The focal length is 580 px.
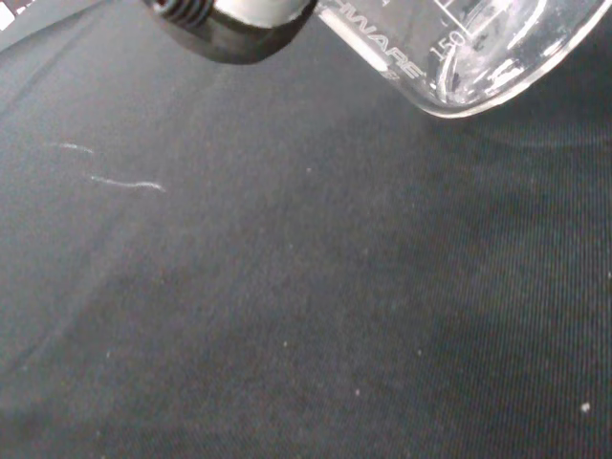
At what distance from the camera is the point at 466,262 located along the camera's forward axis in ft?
0.42

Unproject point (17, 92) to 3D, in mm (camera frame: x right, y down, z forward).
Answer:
(-217, -103, 440)

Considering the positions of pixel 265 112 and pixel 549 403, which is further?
pixel 265 112

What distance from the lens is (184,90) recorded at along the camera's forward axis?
10.94 inches

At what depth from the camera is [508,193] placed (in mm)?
134

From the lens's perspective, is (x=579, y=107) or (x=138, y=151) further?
(x=138, y=151)

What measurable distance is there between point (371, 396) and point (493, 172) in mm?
62

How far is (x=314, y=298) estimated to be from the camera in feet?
0.47

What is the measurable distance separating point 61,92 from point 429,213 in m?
0.32

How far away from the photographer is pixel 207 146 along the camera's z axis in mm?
226

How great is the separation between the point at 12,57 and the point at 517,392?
0.57 m

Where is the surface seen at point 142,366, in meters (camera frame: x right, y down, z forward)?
(-0.044, 0.037, 0.157)

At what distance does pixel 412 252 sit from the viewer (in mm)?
137

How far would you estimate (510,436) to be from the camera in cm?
9.8

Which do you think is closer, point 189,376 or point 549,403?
point 549,403

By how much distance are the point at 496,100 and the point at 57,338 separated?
5.88 inches

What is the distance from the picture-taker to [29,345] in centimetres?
19.2
